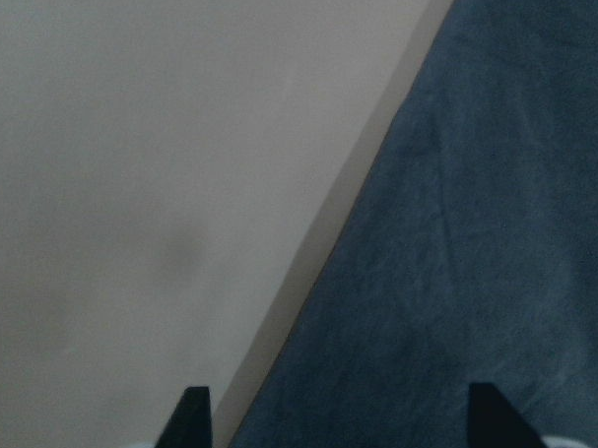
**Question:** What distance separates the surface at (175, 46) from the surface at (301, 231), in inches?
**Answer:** Roughly 4.4 inches.

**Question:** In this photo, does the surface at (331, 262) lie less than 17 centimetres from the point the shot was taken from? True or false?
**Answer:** False.

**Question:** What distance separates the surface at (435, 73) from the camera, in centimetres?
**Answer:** Roughly 26.0 centimetres.

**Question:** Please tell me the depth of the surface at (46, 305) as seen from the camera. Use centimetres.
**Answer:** Roughly 20.5 centimetres.

